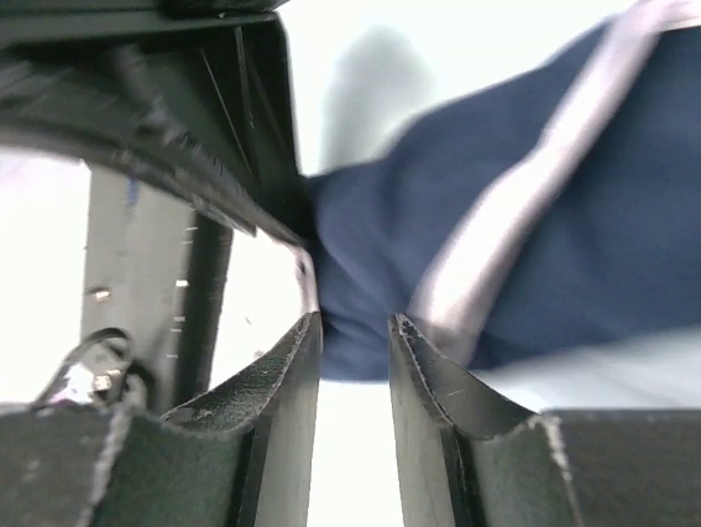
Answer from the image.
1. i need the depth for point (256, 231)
About 17.5 cm from the camera.
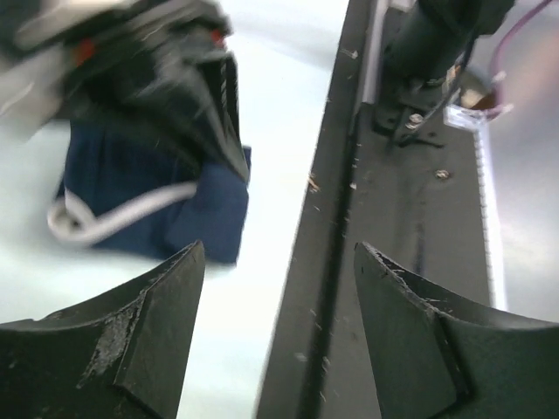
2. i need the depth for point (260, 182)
About 26.3 cm from the camera.
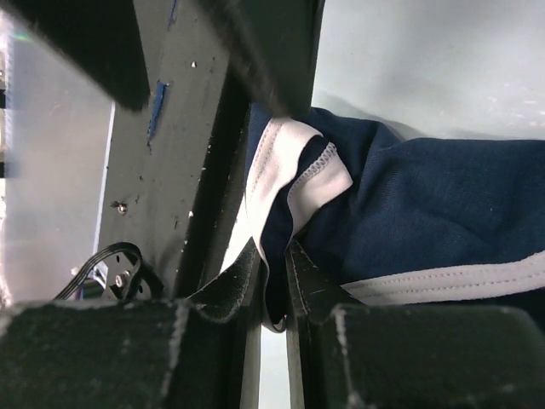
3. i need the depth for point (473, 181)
About 9.5 cm from the camera.
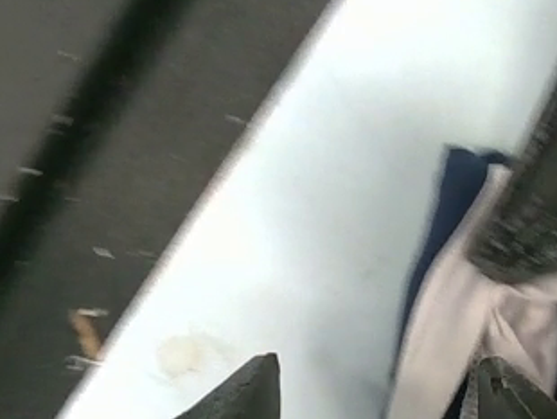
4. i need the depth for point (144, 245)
About 19.1 cm from the camera.
